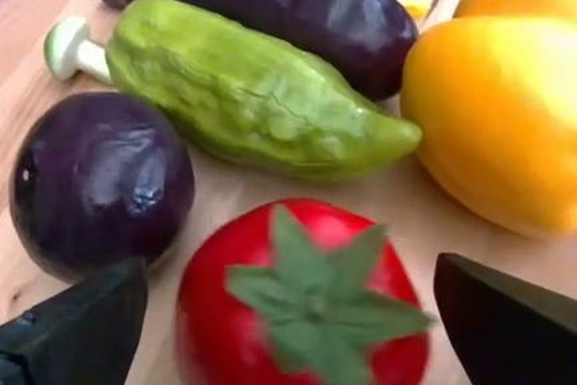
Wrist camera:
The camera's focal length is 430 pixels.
Give the along-axis distance from the fingertip plane to the yellow pepper. -> 2.0 cm
What's the straight-line gap from fingertip to the purple eggplant? -> 11.6 cm
how do i move the hand so it points straight at the yellow pepper, left/right and up/down -> 6.5 cm right, 4.4 cm up
Moving forward 10 cm along where it's aimed, does the hand stay short of the green cucumber? -> no
Tell me the gap between the fingertips and the red tomato. -> 2.0 cm
The gripper should point straight at the green cucumber. How far must it move in each in-plane direction? -> 0.9 cm left, 4.1 cm up
